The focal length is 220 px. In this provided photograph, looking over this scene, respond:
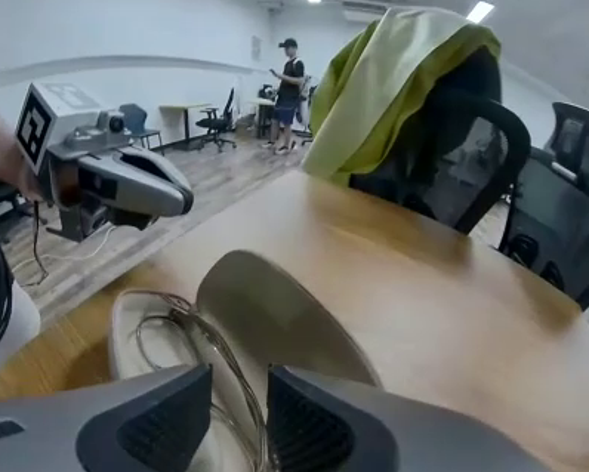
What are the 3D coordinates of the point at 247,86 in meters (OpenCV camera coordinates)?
(-0.870, -3.266, 4.358)

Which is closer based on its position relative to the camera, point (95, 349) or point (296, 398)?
point (296, 398)

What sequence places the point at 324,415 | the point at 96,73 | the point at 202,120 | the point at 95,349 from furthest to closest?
1. the point at 202,120
2. the point at 96,73
3. the point at 95,349
4. the point at 324,415

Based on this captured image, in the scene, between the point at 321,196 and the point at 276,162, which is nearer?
the point at 321,196

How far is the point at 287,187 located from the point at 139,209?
0.332 m

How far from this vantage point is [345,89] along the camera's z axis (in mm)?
473

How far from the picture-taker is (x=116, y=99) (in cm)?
208.7

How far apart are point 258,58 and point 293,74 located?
5.945ft

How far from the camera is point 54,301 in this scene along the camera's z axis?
0.766m

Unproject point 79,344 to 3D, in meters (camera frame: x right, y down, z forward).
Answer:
(-0.181, 0.092, 0.122)

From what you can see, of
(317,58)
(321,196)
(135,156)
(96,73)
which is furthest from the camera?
(317,58)

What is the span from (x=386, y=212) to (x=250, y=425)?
42.6 cm

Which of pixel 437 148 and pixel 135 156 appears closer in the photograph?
pixel 135 156

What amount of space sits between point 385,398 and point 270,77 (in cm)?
589.4

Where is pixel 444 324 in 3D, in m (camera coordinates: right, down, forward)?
(0.177, 0.096, 0.233)

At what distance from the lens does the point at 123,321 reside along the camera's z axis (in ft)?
0.351

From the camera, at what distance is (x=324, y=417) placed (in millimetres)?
65

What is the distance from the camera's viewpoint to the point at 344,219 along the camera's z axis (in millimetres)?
385

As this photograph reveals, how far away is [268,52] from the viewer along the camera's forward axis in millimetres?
4495

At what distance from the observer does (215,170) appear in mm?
2693

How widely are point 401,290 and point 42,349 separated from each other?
1.270 feet

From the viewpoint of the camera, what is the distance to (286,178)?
50.7cm

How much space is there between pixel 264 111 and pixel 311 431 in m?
5.104
